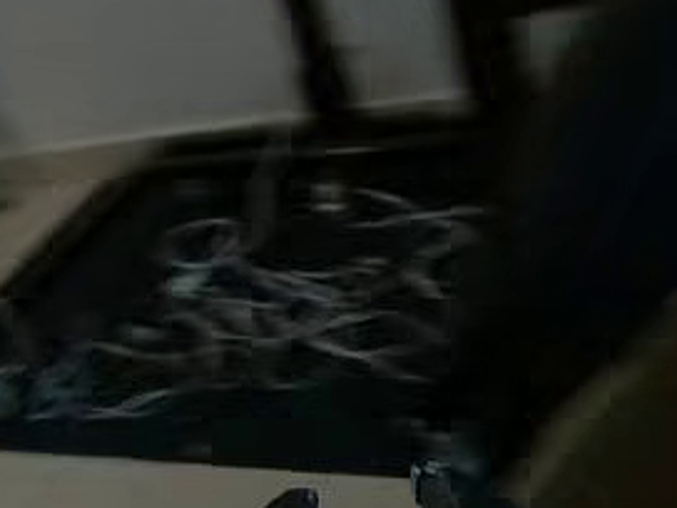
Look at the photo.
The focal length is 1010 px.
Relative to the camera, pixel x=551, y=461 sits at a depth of 38 centimetres.
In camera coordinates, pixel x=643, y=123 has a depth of 47 centimetres.
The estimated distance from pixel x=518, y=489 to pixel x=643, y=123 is 19 centimetres.
